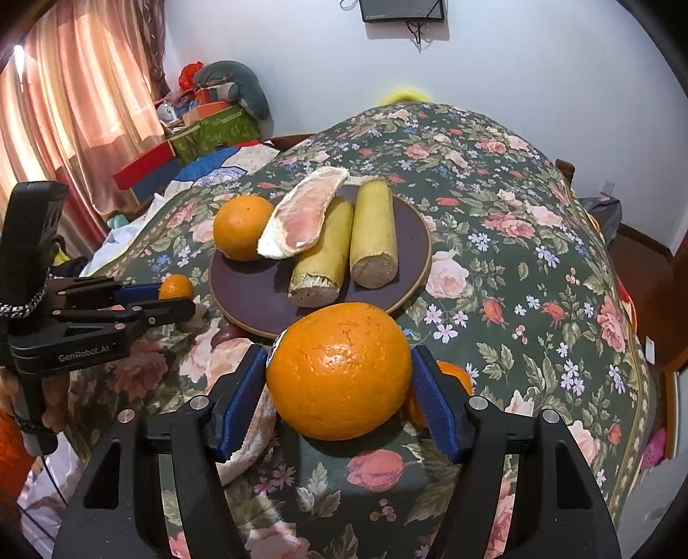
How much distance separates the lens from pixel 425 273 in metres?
0.185

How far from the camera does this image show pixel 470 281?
0.615 feet

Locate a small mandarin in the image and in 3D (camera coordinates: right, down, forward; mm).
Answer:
[175, 287], at (-121, 2, 175)

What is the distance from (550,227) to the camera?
0.758ft

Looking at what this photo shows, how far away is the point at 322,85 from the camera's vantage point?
1.197 meters

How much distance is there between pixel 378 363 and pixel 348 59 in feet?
5.045

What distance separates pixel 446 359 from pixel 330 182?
167 mm

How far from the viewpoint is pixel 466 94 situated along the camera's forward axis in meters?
0.948

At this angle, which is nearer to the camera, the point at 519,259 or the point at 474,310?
the point at 474,310

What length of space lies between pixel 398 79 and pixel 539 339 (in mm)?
1415

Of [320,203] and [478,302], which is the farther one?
[320,203]

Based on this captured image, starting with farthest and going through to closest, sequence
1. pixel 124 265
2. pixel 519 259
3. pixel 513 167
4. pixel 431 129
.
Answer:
1. pixel 431 129
2. pixel 513 167
3. pixel 124 265
4. pixel 519 259

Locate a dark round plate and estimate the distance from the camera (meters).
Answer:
(258, 297), 0.209 meters

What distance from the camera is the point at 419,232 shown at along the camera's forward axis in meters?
0.214

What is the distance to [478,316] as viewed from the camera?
16.9 centimetres

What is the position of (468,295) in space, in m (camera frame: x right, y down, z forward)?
(0.099, 0.008, 0.182)

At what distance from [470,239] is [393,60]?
4.356 ft

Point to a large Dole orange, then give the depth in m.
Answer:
(340, 371), 0.096 m

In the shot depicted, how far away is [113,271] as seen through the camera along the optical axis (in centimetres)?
31.2

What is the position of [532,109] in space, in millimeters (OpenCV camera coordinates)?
(973, -871, 825)
